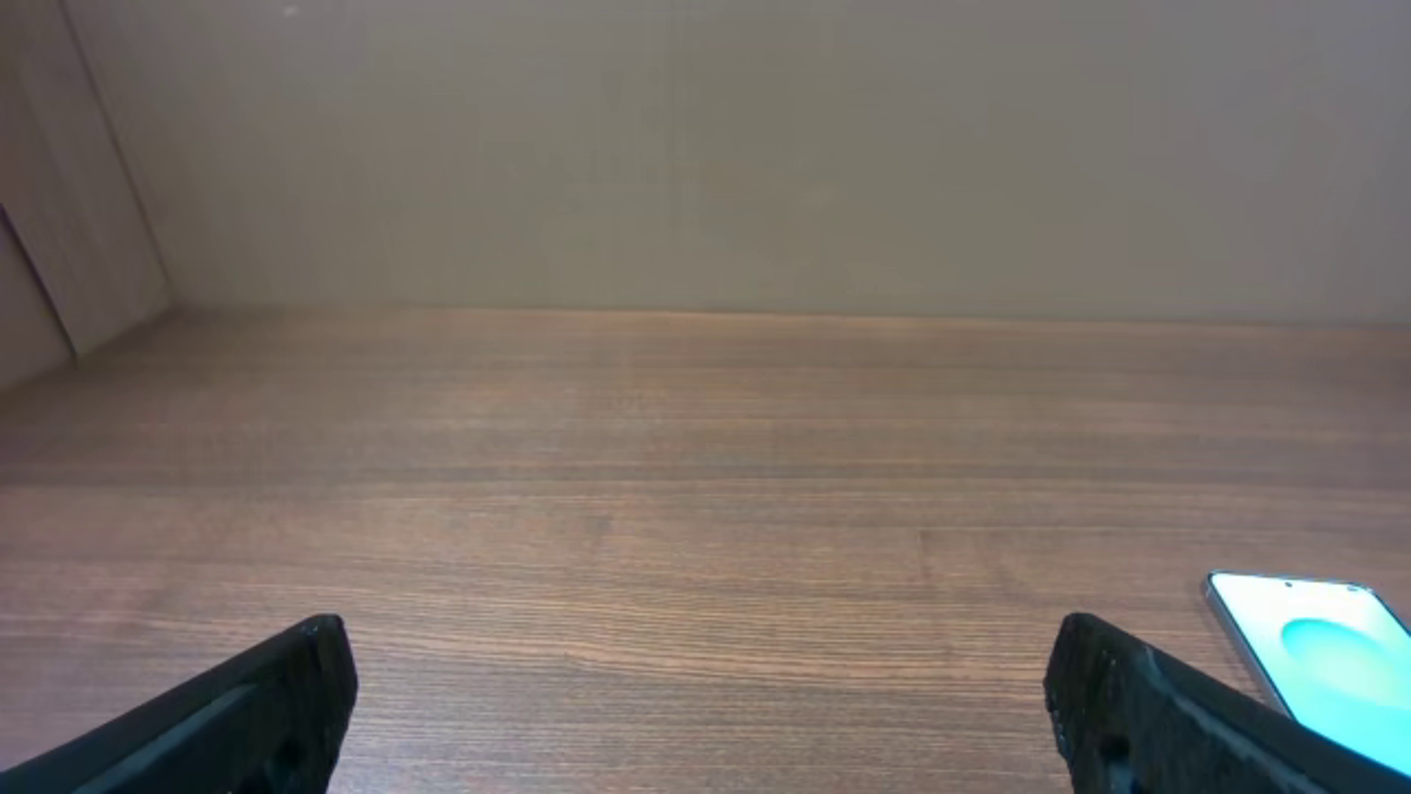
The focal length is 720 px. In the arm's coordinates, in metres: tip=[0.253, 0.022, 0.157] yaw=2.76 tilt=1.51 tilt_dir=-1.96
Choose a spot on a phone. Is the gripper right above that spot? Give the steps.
Phone: at (1315, 629)
Spot straight below the gripper: below the picture
Gap right in the picture ~ 0.267 m
Gap up in the picture ~ 0.153 m
Picture right, in the arm's axes = (cos(yaw), sin(yaw)) = (cos(2.76), sin(2.76)) = (-0.928, 0.372)
Picture up, in the arm's axes = (-sin(yaw), cos(yaw)) = (-0.372, -0.928)
Move = gap right * picture right + gap up * picture up = 0.267 * (-0.928, 0.372) + 0.153 * (-0.372, -0.928) = (-0.305, -0.043) m
Target = tip + move = (0.253, 0.022) + (-0.305, -0.043) = (-0.052, -0.021) m
Length of the move = sqrt((-0.305)**2 + (-0.043)**2) = 0.308 m
Lined up (within 0.02 m)? 0.308 >= 0.02, so no
